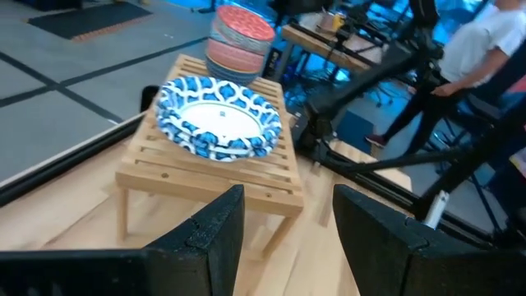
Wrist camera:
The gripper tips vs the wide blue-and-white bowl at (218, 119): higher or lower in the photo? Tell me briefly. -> In the photo, the gripper tips appear lower than the wide blue-and-white bowl at (218, 119).
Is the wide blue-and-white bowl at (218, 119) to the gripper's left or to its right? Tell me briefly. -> Left, judging by the image.
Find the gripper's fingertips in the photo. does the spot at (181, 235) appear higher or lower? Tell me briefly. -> The spot at (181, 235) is lower in the photo.
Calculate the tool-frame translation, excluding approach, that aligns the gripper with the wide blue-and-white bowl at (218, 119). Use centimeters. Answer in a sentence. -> The gripper should go 9.2 centimetres to the left and 4.9 centimetres down.
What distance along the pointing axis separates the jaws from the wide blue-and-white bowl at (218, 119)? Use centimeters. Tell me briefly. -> 34.5 centimetres in the pointing direction.
